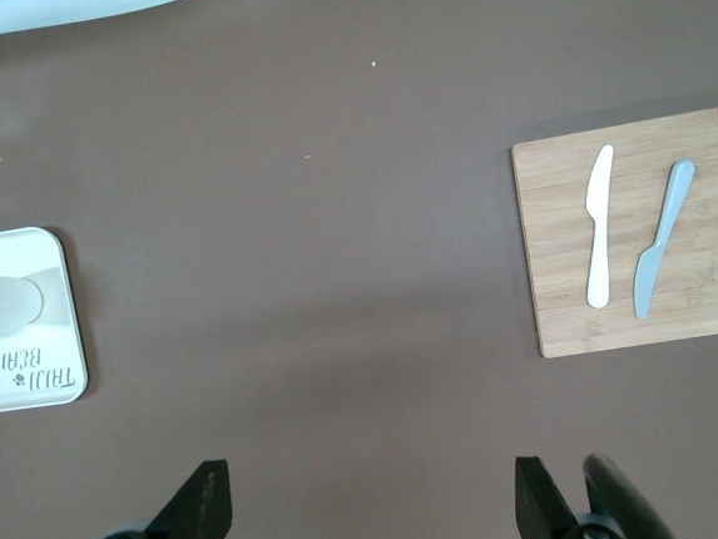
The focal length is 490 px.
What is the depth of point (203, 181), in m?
0.571
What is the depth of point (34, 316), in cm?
60.0
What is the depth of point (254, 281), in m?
0.575
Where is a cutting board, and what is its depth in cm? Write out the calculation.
Pixel: (717, 286)
Endpoints: (655, 119), (687, 337)
Apparent size = sqrt((687 - 655)**2 + (337 - 119)**2) = 220 px
Real size ~ 24.0 cm
Depth = focal length * real size / apparent size = 490 * 24.0 / 220 = 53.5 cm
